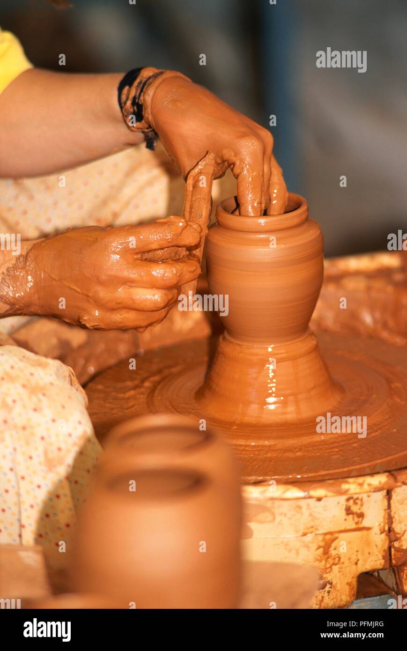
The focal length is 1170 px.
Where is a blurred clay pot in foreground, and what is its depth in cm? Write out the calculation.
Position in the image: (159, 540)
Opposite edges: (77, 533), (239, 546)
Apparent span = √((239 - 77)² + (546 - 533)²) = 163 px
True span ≈ 9.6 cm
Distance = focal length × true span / apparent span = 1170 × 9.6 / 163 = 68.9 cm
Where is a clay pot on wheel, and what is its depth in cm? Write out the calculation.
Position in the image: (267, 319)
Opposite edges: (265, 215), (267, 422)
Apparent span = √((267 - 265)² + (422 - 215)²) = 207 px
True span ≈ 18.1 cm
Distance = focal length × true span / apparent span = 1170 × 18.1 / 207 = 102.3 cm
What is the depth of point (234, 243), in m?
1.00
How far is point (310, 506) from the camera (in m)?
0.92
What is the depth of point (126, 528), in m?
0.69
